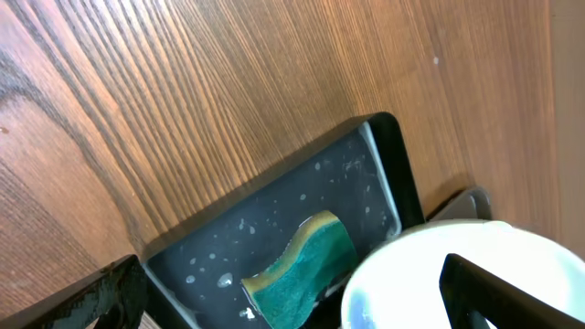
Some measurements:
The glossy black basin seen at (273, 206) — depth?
286 mm.
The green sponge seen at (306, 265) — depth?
283 mm.
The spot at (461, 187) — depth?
422 mm.
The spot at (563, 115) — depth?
505 mm.
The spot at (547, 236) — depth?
576 mm.
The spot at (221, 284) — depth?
278 mm.
